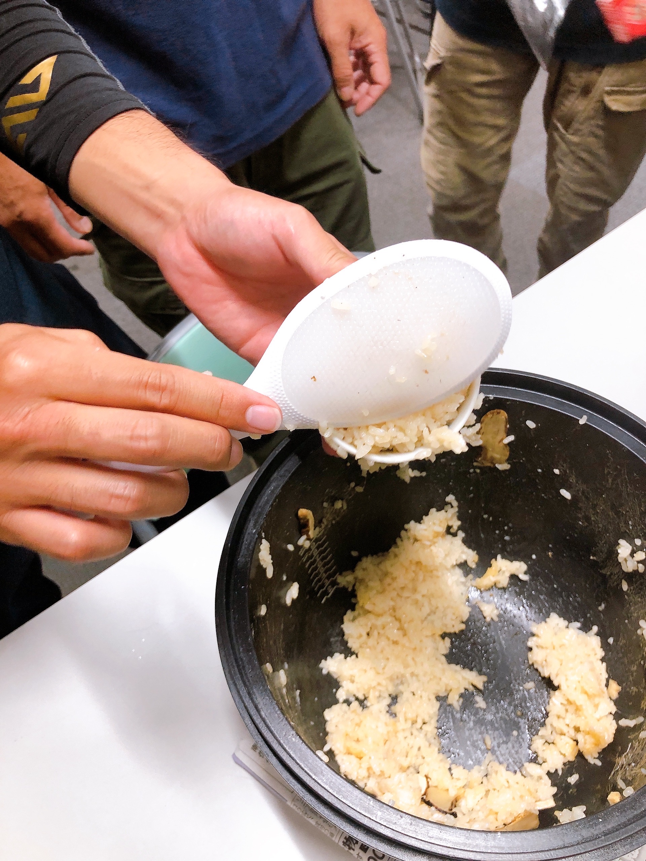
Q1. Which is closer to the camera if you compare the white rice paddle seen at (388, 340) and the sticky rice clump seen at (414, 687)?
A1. white rice paddle

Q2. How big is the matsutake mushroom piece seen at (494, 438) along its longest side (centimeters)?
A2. 2.8

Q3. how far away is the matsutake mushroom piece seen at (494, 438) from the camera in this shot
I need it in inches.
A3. 13.7

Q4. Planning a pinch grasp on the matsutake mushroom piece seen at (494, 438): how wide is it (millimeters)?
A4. 13

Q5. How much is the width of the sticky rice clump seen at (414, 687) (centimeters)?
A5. 8.0

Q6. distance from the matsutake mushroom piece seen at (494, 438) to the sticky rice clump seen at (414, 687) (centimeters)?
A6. 13.1

